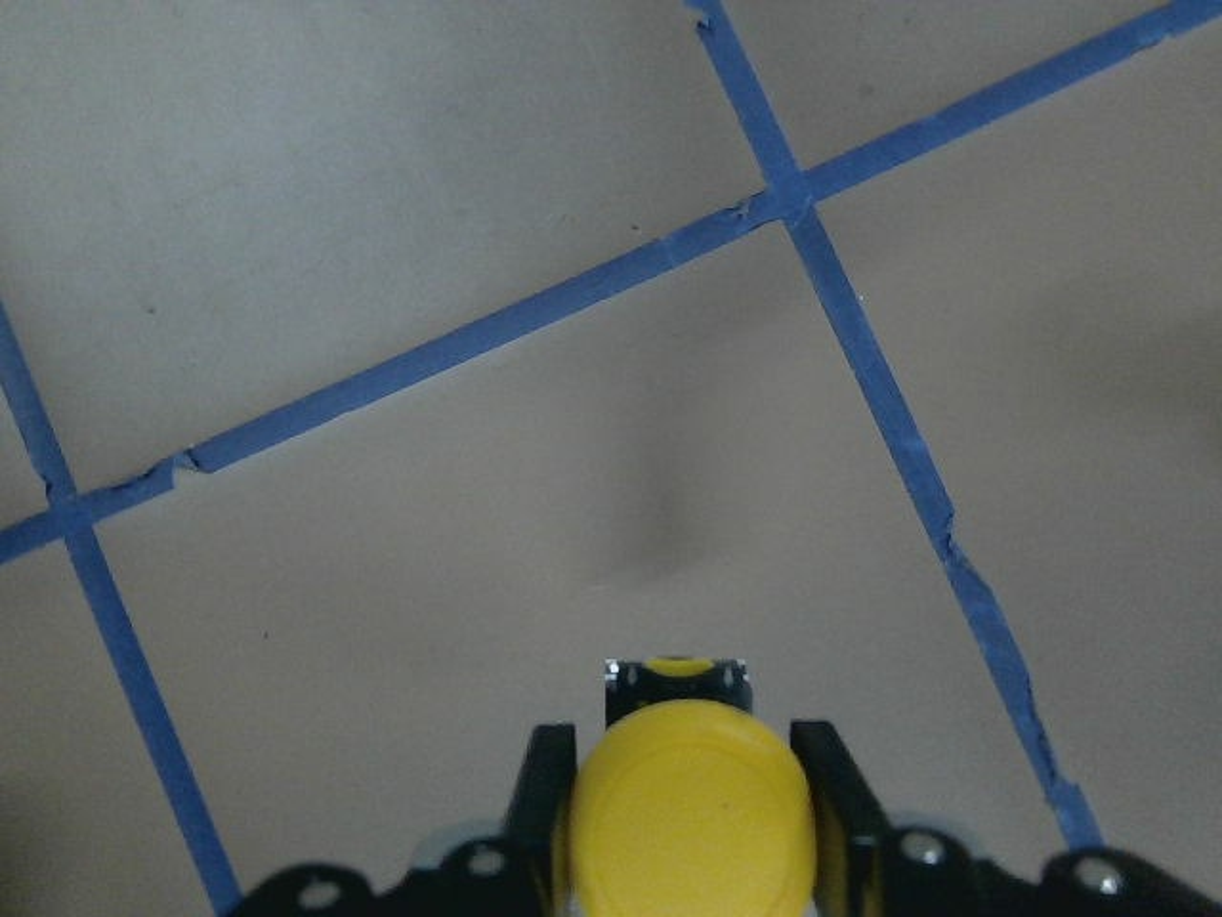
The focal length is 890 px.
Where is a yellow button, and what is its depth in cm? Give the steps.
Pixel: (694, 816)
Edge pixels: (571, 809), (810, 809)
Span in the image = 810 - 571 = 239 px
Real span ~ 3.8 cm
Distance from the camera = focal length * real span / span in the image = 890 * 3.8 / 239 = 14.2 cm
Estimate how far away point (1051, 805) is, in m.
0.254
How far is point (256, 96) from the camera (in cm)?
27.5
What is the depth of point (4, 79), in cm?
28.0
